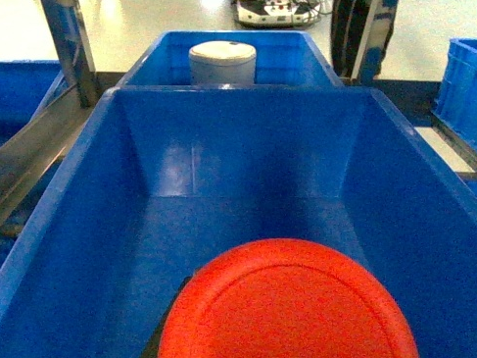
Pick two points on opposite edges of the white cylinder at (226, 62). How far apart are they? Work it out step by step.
True span ≈ 13.9 cm
Opposite edges: (190, 62), (255, 62)
Apparent span = 255 - 190 = 65 px
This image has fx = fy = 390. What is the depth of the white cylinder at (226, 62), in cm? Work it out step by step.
Depth = focal length × true span / apparent span = 390 × 13.9 / 65 = 83.4 cm
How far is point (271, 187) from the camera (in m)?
0.596
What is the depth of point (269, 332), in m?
0.062
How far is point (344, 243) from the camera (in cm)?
52.6
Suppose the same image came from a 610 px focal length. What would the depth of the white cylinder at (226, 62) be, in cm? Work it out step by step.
Depth = focal length × true span / apparent span = 610 × 13.9 / 65 = 130.4 cm
